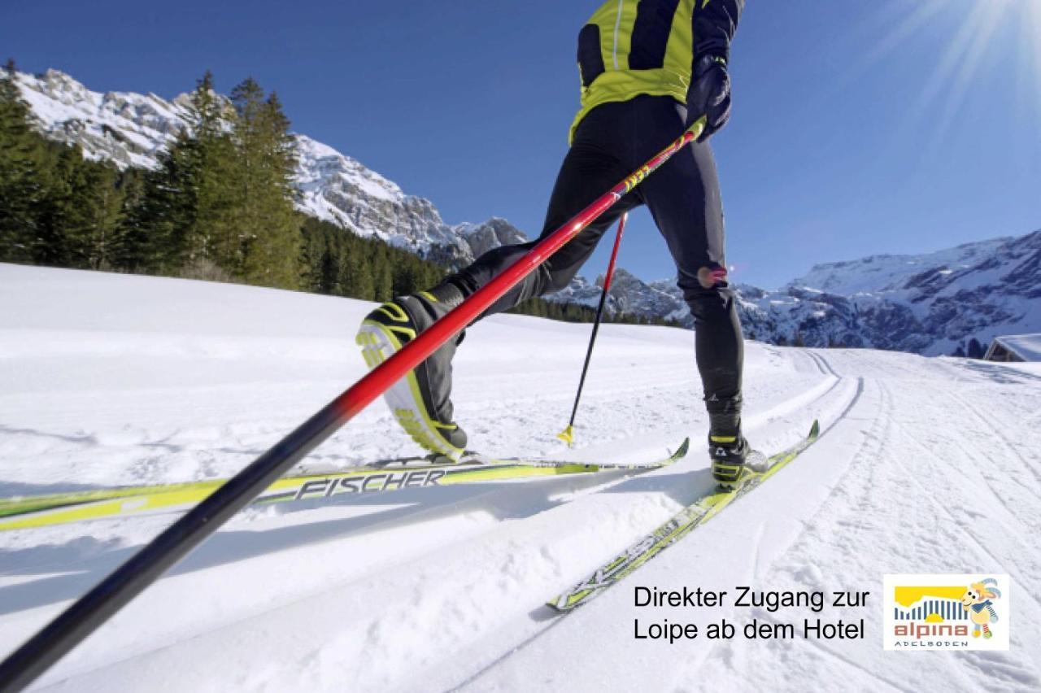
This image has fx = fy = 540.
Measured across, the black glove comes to 0.10 m.
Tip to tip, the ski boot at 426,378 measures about 0.33 m.
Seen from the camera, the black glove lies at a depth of 1.33 m.
